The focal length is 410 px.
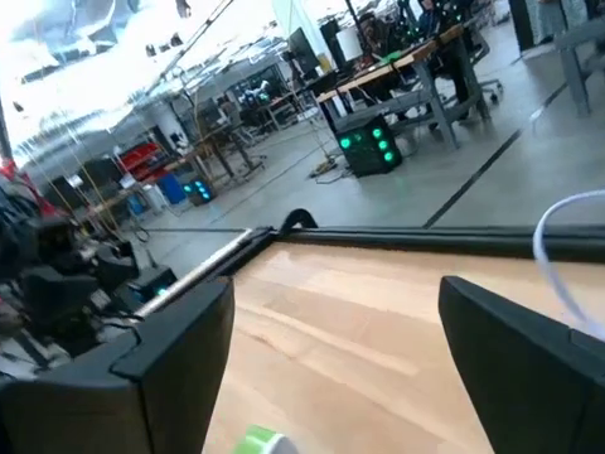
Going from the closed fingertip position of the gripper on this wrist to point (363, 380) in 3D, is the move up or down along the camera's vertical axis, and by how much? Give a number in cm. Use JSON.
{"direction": "down", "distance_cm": 11.5}

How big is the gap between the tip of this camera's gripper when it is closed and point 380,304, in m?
0.345

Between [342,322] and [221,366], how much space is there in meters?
0.365

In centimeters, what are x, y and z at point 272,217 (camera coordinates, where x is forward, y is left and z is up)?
(422.2, 30.4, 9.9)

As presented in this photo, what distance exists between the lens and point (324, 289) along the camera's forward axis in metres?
0.533

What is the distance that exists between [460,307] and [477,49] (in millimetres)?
4235

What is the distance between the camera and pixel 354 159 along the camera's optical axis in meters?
3.969

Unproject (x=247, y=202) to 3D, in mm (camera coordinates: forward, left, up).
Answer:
(5208, 695, 314)

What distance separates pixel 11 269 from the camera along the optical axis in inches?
19.75

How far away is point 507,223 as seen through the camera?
2.095 meters

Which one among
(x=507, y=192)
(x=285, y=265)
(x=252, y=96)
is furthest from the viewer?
(x=252, y=96)

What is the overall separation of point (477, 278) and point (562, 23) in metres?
2.952

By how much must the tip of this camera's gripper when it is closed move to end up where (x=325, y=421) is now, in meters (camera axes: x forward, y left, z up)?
(0.225, -0.008, -0.141)

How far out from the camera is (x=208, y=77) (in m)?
5.310

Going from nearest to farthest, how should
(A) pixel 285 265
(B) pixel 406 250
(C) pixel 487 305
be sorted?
1. (C) pixel 487 305
2. (B) pixel 406 250
3. (A) pixel 285 265

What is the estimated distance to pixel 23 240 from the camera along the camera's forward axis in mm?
500

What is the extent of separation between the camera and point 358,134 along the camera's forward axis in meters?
3.767

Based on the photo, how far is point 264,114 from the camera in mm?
5697

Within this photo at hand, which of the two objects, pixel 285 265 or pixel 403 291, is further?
pixel 285 265

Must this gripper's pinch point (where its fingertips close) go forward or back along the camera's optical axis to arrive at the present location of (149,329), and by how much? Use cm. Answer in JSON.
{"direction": "back", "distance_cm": 3.5}

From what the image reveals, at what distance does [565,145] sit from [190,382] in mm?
3005

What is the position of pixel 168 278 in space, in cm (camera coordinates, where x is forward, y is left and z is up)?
(260.8, 85.3, -32.4)

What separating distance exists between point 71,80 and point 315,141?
3.128 metres

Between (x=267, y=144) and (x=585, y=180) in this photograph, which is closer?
(x=585, y=180)

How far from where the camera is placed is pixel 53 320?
454 mm

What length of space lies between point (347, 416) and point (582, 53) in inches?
134.27

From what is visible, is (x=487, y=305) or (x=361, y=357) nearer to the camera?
(x=487, y=305)
